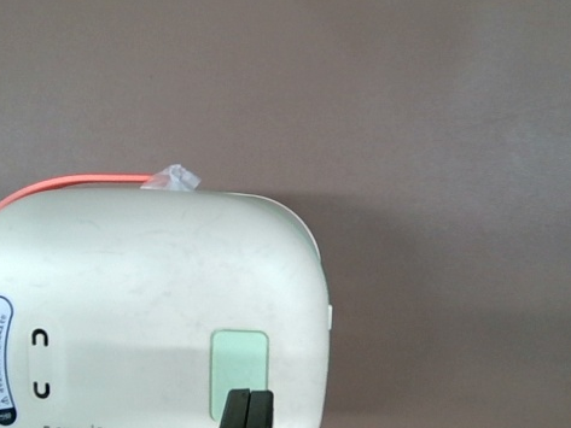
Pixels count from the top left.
From the camera's viewpoint, the farther of the green button at column 237, row 370 and the surface at column 450, row 65 is the surface at column 450, row 65.
From the lens, the surface at column 495, row 299 is about 37.7 cm away.
The surface at column 351, row 92 sits 37.8 cm from the camera.
Between the surface at column 181, row 195 and the green button at column 237, row 370, the distance is 8.6 cm.
The segment joining the surface at column 450, row 65 and the surface at column 553, row 263 has a length of 17.9 cm.
The estimated distance from the surface at column 351, row 92 to the surface at column 495, row 299 is 20.6 cm.
